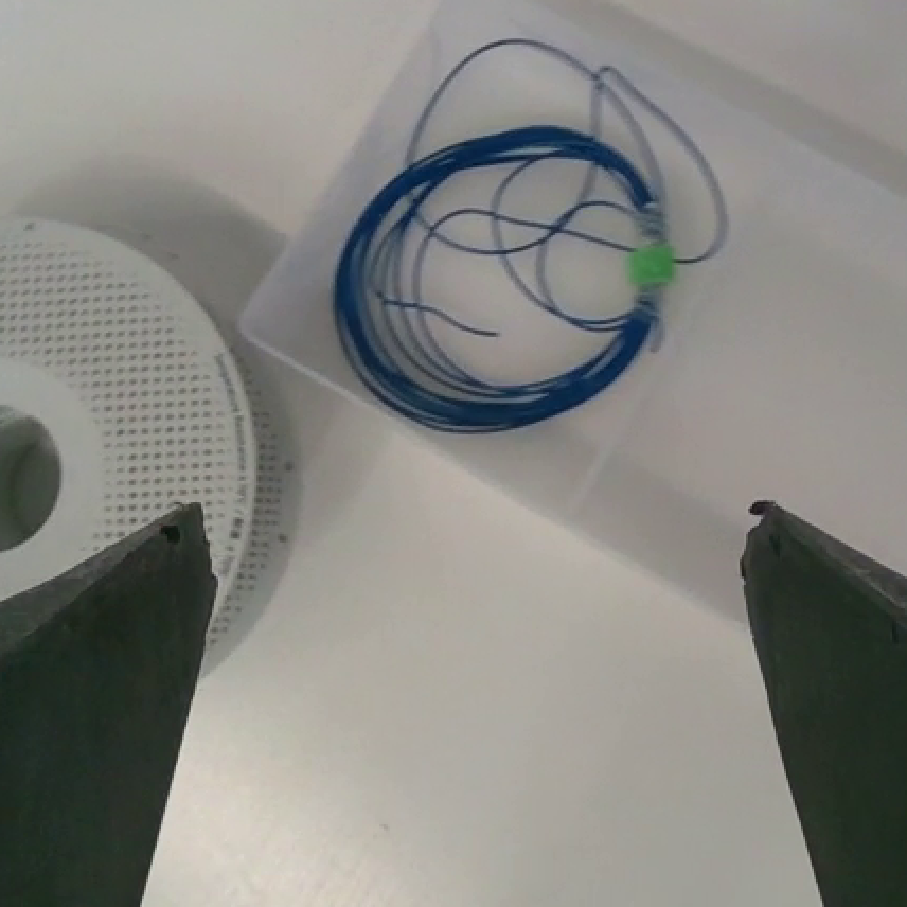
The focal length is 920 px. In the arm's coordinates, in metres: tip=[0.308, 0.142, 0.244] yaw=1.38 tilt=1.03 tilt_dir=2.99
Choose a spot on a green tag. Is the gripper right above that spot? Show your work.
Green tag: pixel (651, 259)
Spot straight below the gripper: (517, 534)
Error right in the picture ~ 0.056 m
Error up in the picture ~ 0.114 m
Picture right, in the arm's axes = (cos(yaw), sin(yaw)) = (cos(1.38), sin(1.38)) = (0.190, 0.982)
Picture up, in the arm's axes = (-sin(yaw), cos(yaw)) = (-0.982, 0.190)
Move = error right * picture right + error up * picture up = 0.056 * (0.190, 0.982) + 0.114 * (-0.982, 0.190) = (-0.101, 0.077) m
Target = tip + move = (0.308, 0.142) + (-0.101, 0.077) = (0.207, 0.219) m
Length of the move = sqrt((-0.101)**2 + 0.077**2) = 0.127 m
Lined up (within 0.02 m)? 0.127 >= 0.02, so no
